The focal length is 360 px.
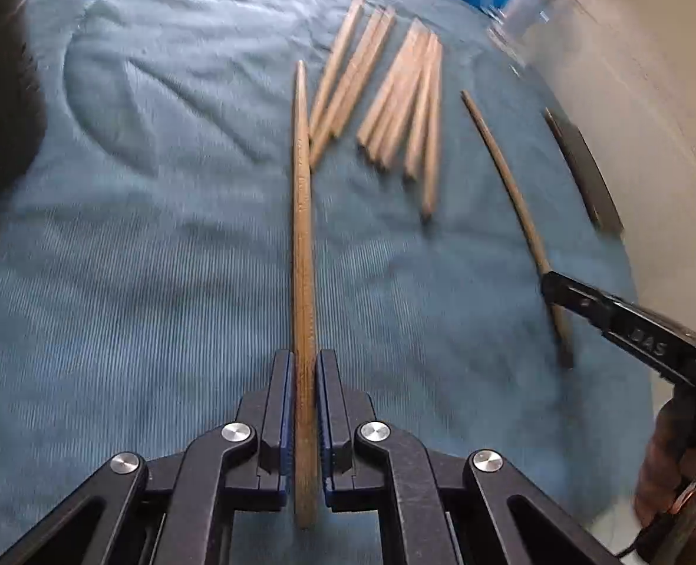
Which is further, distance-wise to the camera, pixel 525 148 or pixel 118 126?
pixel 525 148

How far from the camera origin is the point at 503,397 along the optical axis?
172 mm

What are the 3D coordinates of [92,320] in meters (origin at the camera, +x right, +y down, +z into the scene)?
(-0.087, 0.014, 0.102)

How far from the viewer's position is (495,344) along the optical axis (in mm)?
182

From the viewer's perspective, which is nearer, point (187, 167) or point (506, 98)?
point (187, 167)

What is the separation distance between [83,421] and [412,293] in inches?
5.75

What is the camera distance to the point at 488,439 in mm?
159

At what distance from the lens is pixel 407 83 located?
0.777 feet

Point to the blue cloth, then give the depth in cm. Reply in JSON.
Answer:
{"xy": [121, 286], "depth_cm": 11.1}

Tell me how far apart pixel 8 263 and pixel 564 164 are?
1.524 ft

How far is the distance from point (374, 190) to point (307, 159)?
39 millimetres

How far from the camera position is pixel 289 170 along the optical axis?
16.3 centimetres

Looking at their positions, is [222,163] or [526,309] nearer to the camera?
[222,163]

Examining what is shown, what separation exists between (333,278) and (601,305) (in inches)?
5.62

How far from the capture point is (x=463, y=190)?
0.220 m

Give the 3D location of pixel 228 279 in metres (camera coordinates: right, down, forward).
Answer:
(-0.045, -0.001, 0.132)

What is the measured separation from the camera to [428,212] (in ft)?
0.632

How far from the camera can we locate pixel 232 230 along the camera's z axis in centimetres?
13.9
